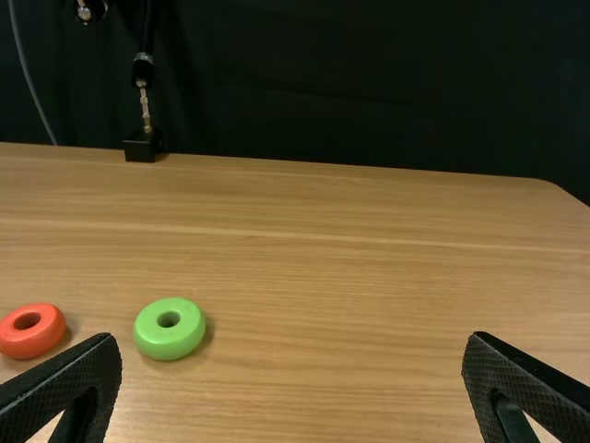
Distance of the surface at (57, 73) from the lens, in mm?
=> Its depth is about 630 millimetres.
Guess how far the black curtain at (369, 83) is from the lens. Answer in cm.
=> The depth is 64.1 centimetres.
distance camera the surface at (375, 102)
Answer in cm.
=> Estimated at 65.7 centimetres.
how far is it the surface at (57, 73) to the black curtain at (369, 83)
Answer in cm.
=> Estimated: 55.7 centimetres.
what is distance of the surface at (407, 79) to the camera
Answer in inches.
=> The camera is 25.0 inches from the surface at (407, 79).
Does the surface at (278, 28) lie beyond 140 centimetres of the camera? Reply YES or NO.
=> NO
